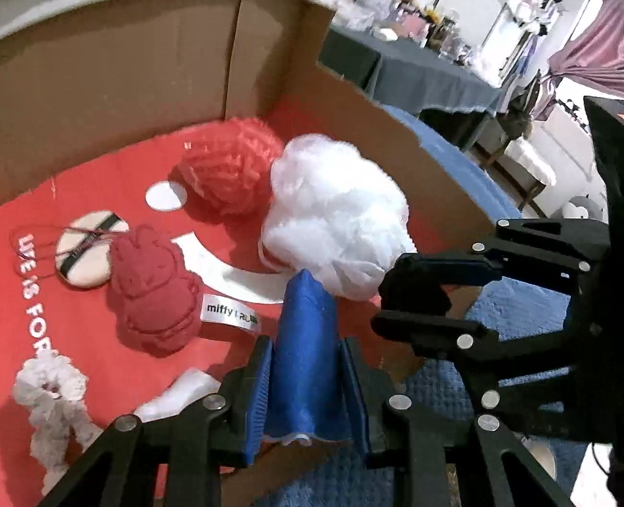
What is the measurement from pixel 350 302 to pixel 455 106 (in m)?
1.208

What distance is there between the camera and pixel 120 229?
15.6 cm

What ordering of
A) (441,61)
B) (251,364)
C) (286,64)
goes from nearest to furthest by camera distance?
1. (251,364)
2. (286,64)
3. (441,61)

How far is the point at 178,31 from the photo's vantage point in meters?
0.161

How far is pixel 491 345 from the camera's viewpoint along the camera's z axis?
0.098 m

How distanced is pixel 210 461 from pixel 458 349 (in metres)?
0.100

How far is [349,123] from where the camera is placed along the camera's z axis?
23.7 centimetres

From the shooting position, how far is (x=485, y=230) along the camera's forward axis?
17.9 centimetres

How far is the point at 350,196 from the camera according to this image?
14.8 centimetres

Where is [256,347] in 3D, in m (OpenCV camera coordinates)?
(-0.021, 0.035, 0.105)

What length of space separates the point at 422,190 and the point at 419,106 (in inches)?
33.46

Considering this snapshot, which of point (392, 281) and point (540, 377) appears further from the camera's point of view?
point (540, 377)

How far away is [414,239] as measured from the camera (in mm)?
227

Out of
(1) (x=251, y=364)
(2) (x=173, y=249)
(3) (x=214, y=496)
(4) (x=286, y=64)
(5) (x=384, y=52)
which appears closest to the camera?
(3) (x=214, y=496)

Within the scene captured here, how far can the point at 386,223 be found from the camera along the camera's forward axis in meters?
0.156

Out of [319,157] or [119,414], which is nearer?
[119,414]

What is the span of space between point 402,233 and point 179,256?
0.123 m

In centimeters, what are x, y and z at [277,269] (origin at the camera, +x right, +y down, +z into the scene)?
(-2.2, 1.0, 18.6)

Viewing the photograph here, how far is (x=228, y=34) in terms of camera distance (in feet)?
0.623

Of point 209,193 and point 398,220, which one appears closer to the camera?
point 398,220

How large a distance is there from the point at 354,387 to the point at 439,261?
9.1 centimetres

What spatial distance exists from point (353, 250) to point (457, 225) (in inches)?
3.78

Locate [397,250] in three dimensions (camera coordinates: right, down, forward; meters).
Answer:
(0.048, -0.002, 0.160)
